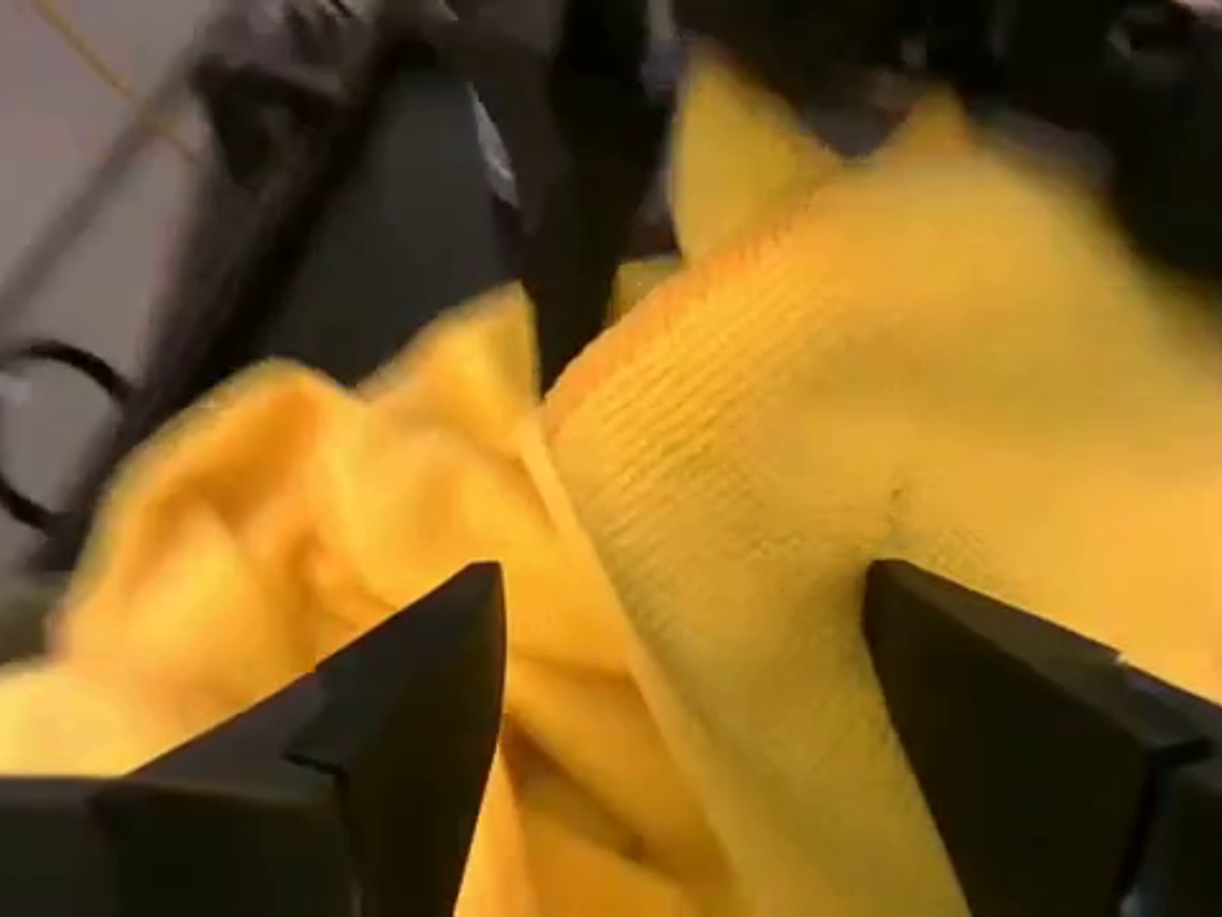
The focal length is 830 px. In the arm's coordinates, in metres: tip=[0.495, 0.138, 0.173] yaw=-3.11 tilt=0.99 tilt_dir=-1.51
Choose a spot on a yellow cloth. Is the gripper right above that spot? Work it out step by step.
Yellow cloth: pixel (915, 383)
Where the gripper would land: (684, 610)
Error right in the image ≈ 0.031 m
Error up in the image ≈ 0.024 m
Image right, in the arm's axes = (cos(yaw), sin(yaw)) = (cos(-3.11), sin(-3.11)) = (-1.000, -0.032)
Image up, in the arm's axes = (-sin(yaw), cos(yaw)) = (0.032, -1.000)
Move = error right × image right + error up × image up = 0.031 × (-1.000, -0.032) + 0.024 × (0.032, -1.000) = (-0.030, -0.025) m
Target = tip + move = (0.495, 0.138) + (-0.030, -0.025) = (0.465, 0.113) m
Distance to move = √((-0.030)² + (-0.025)²) = 0.039 m
Lined up (within 0.02 m)? 0.039 ≥ 0.02, so no
